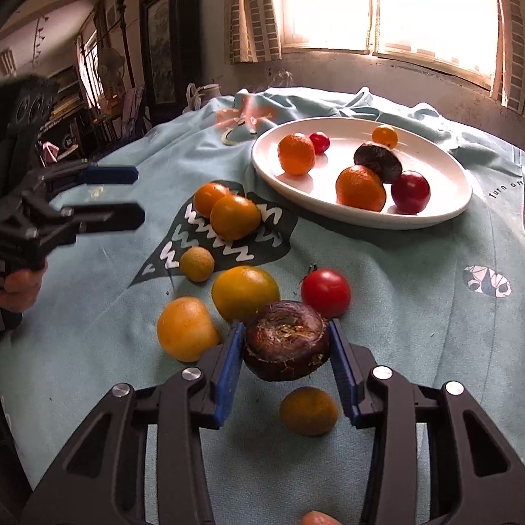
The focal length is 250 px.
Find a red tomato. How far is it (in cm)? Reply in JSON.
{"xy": [326, 293], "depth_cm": 14.4}
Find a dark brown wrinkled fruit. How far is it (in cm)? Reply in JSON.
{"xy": [287, 347], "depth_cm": 10.0}
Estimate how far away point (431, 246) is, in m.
0.188
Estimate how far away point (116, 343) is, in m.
0.143
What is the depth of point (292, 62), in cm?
95.8
